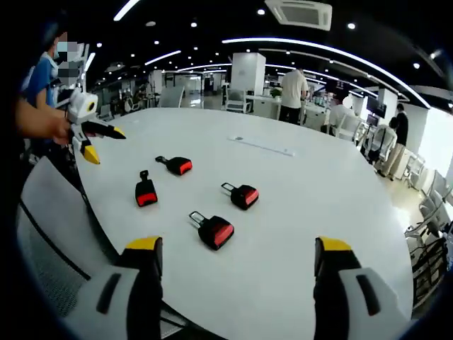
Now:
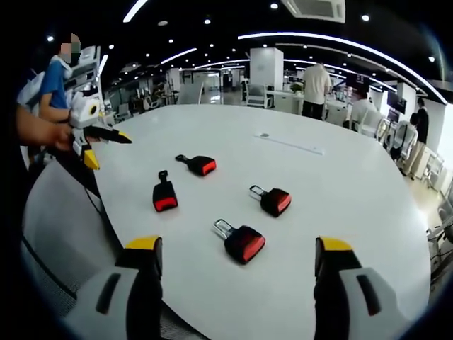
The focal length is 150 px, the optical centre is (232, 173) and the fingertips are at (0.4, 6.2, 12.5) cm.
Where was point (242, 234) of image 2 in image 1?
[213, 223]
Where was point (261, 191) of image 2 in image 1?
[232, 187]
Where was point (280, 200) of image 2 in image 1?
[248, 194]
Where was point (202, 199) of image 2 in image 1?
[179, 195]
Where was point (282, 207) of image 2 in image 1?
[250, 200]
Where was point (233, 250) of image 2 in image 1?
[207, 237]
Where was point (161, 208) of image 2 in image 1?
[143, 203]
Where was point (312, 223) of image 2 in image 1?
[281, 217]
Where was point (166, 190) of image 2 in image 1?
[147, 187]
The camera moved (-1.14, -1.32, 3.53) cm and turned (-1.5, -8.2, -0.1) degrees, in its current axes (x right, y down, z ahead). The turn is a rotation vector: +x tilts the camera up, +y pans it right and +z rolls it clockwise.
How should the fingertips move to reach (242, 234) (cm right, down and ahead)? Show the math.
In image 1: (213, 223)
Lens distortion: too large to triangulate
Estimated depth ≈ 20.6 cm
Right of the camera ≈ 1.4 cm
Down from the camera ≈ 9.0 cm
Offset = (right, down, depth) − fingertips = (1.4, 9.0, 20.6) − (0.4, 6.2, 12.5) = (1.0, 2.8, 8.1) cm
If I closed now, would that point be between the fingertips? no
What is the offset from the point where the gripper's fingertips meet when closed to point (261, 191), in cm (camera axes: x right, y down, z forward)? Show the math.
In image 1: (232, 187)
Lens distortion: small
Without the rotation = (232, 187) rotated by (1.5, 8.2, 0.1) degrees = (254, 183)
Parallax in y = 183 − 191 = -8 px, too small to triangulate
Estimated depth ≈ 31.4 cm
Right of the camera = (x − centre x) × depth / focal length = (261 − 232) × 31.4 / 150 = 6.1 cm
Down from the camera = (y − centre y) × depth / focal length = (191 − 173) × 31.4 / 150 = 3.8 cm
Offset = (right, down, depth) − fingertips = (6.1, 3.8, 31.4) − (0.4, 6.2, 12.5) = (5.7, -2.4, 18.9) cm
If I closed now, would that point be between the fingertips? no
